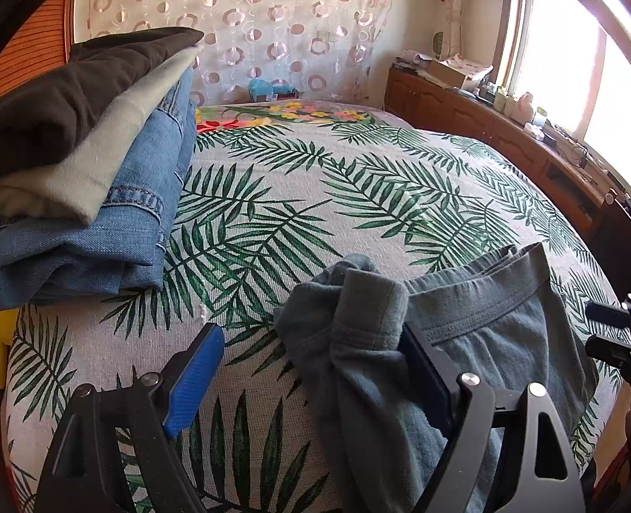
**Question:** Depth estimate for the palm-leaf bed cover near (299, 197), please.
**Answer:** 20.3 cm

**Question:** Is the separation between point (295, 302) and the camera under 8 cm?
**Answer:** no

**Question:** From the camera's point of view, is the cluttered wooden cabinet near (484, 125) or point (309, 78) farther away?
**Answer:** point (309, 78)

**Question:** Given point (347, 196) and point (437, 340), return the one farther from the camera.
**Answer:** point (347, 196)

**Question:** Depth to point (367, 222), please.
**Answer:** 19.2 cm

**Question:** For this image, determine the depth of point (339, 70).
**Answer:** 155.3 cm

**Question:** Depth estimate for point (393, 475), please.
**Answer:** 7.5 cm

